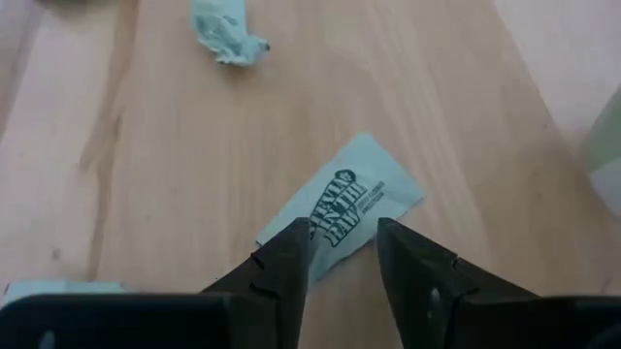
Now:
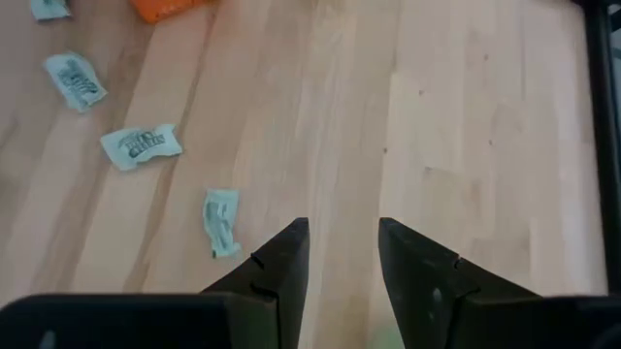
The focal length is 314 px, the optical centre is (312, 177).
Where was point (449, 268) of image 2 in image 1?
on the gripper
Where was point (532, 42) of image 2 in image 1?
out of view
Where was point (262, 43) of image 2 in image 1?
out of view
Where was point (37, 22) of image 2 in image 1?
out of view
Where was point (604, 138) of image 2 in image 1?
out of view
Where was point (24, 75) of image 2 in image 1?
out of view
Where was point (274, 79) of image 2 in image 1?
out of view
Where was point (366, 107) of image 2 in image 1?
out of view
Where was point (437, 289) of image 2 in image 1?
on the gripper
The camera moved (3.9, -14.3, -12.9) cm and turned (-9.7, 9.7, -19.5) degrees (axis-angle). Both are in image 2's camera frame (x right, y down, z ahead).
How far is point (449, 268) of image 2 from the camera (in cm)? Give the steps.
In image 1: it moves with the camera, so can't triangulate
Depth by eye ~ 6.9 cm
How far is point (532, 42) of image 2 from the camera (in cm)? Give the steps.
In image 1: out of view, so can't triangulate
Depth by eye ~ 41.5 cm
